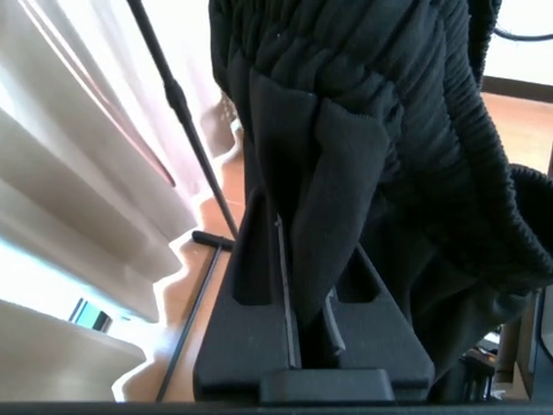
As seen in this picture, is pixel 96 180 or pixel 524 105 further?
pixel 524 105

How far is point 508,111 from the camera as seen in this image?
156.4cm

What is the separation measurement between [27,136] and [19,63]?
0.433 feet

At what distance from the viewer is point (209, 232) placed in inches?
57.08

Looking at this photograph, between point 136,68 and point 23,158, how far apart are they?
40.7 centimetres

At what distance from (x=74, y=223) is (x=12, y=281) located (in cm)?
20.7

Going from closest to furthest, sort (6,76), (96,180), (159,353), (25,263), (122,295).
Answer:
(6,76), (25,263), (96,180), (122,295), (159,353)

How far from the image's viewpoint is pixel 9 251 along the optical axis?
0.641m

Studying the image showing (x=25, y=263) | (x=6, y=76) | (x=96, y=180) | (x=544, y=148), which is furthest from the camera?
(x=544, y=148)

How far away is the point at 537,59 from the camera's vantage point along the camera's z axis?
1.476 meters

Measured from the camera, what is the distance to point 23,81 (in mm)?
647

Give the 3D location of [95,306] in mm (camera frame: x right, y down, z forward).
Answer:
(-475, 258, 962)

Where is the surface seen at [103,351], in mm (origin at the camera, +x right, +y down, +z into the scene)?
(-485, 402, 1028)

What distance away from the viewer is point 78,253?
0.841 m

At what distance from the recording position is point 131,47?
0.886 meters

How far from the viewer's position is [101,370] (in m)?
1.080

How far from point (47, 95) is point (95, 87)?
0.089 meters

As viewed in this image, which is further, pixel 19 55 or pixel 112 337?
pixel 112 337

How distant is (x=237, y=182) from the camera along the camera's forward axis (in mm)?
1531

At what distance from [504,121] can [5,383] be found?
5.961 ft

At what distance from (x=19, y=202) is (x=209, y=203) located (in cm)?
86.3

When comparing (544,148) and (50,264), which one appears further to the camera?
(544,148)

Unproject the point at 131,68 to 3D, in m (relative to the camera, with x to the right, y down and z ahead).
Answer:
(-0.363, -0.348, 0.926)
